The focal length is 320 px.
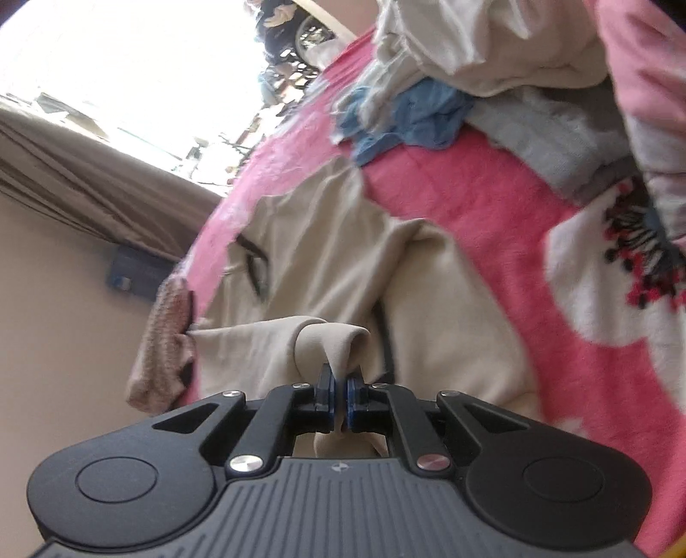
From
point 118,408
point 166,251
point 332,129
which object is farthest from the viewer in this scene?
point 166,251

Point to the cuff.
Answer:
[338,343]

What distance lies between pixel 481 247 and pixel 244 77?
10.557 ft

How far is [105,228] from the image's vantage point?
1421 mm

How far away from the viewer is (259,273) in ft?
1.660

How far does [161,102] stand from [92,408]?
8.898ft

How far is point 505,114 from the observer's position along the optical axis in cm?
22.3

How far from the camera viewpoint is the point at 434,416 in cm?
8.3

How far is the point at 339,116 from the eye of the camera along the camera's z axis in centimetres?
46.6

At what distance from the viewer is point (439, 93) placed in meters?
0.274

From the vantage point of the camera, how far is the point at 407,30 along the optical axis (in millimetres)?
239

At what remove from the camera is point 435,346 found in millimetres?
225

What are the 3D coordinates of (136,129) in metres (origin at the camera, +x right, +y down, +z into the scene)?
(-1.730, -1.387, 2.002)

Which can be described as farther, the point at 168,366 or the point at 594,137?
the point at 168,366

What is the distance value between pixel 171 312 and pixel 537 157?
72.8cm

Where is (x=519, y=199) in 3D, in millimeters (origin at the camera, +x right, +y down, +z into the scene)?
(144, -78, 223)

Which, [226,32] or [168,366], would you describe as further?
[226,32]

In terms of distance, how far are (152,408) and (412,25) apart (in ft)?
2.703
